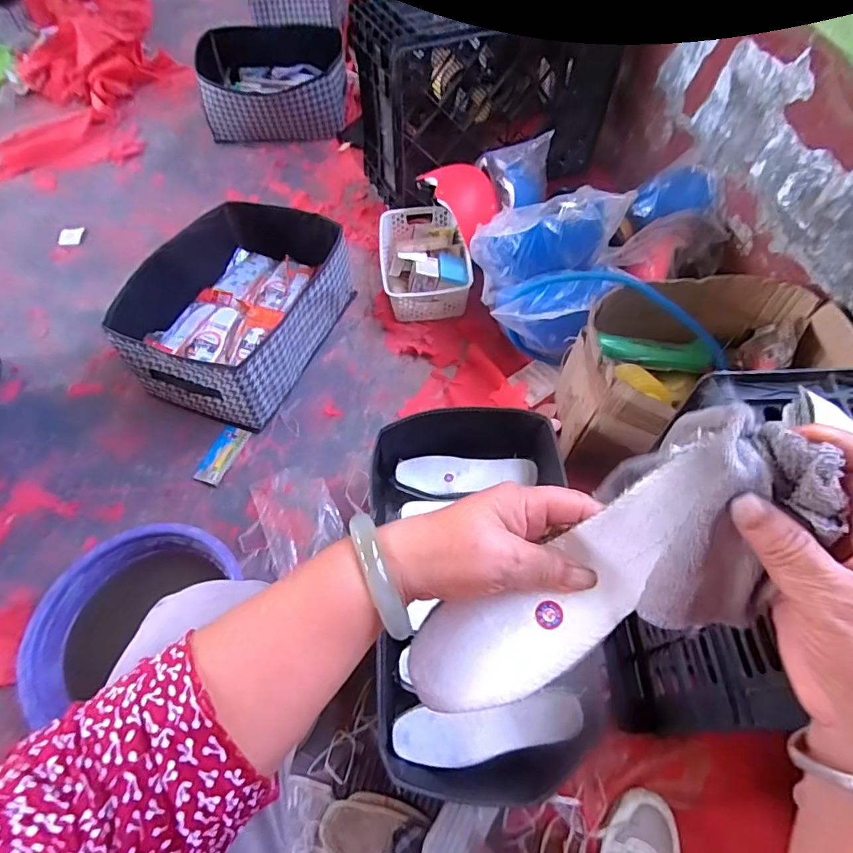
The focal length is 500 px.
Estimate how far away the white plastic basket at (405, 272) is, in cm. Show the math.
Endpoints: (425, 206), (425, 321)
Physical size ~ 27.0 cm
Apparent size = 321 - 206 = 115 px
Distance = focal length * physical size / apparent size = 500 * 27.0 / 115 = 117.4 cm
